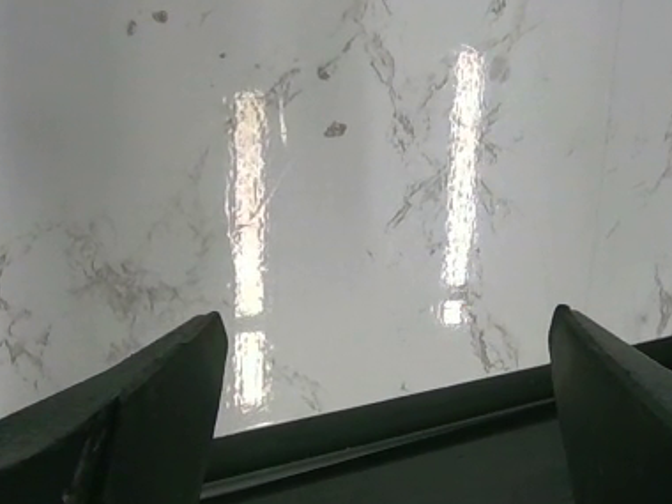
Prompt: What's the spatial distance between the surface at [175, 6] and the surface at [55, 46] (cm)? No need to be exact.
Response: Approx. 5 centimetres

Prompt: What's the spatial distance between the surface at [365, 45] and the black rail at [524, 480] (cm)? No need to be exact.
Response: Approx. 28 centimetres

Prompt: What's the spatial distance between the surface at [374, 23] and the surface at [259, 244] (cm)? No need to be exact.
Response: Approx. 11 centimetres

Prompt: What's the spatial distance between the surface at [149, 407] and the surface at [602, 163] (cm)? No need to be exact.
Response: Approx. 34 centimetres

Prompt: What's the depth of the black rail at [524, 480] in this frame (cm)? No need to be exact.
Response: Approx. 42 centimetres

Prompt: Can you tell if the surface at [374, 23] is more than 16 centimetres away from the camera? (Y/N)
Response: Y

